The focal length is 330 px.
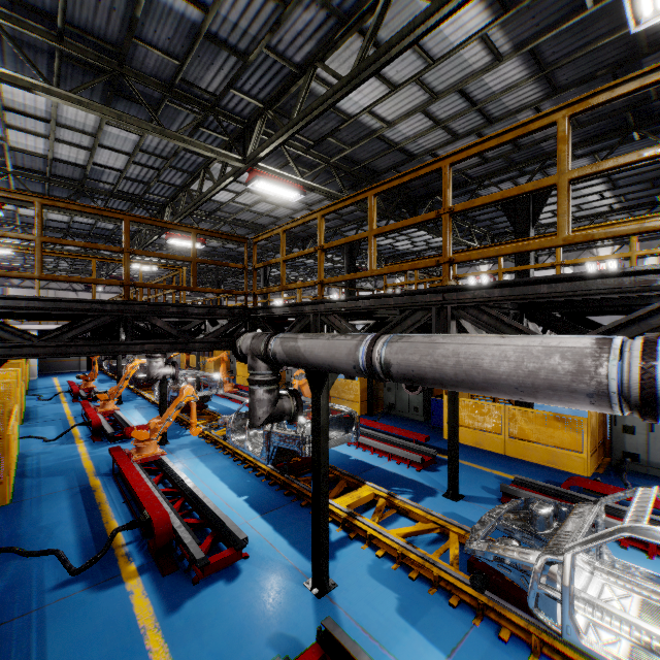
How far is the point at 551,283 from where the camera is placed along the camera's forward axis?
2.63m

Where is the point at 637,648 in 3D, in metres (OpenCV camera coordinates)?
(3.32, 3.43, 3.55)

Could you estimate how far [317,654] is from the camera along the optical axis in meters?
3.60

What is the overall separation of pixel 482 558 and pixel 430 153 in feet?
33.2

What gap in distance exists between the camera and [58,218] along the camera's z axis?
52.5ft

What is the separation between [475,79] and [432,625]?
9.72 metres

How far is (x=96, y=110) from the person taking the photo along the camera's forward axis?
21.2 feet

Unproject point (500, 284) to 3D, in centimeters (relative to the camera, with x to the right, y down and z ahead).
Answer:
(149, -40, 288)

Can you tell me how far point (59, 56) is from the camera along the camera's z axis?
645cm

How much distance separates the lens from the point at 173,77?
23.0 ft

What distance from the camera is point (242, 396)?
17.5m

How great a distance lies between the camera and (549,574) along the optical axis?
3.64 m

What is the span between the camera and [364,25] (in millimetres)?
5875

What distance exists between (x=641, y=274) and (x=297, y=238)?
58.7 ft

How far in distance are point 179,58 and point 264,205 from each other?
7.82 meters

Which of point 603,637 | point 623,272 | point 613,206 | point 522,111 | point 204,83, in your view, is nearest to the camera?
point 623,272

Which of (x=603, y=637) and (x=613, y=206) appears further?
(x=613, y=206)

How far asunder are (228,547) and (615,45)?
11565mm

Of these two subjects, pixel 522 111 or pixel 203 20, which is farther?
pixel 522 111

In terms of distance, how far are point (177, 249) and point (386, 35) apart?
19250 mm

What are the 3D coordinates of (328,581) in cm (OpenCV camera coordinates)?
(-2, 368, 483)

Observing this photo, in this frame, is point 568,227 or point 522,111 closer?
point 568,227

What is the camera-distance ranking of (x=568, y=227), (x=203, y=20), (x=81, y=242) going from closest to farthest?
(x=568, y=227) → (x=81, y=242) → (x=203, y=20)
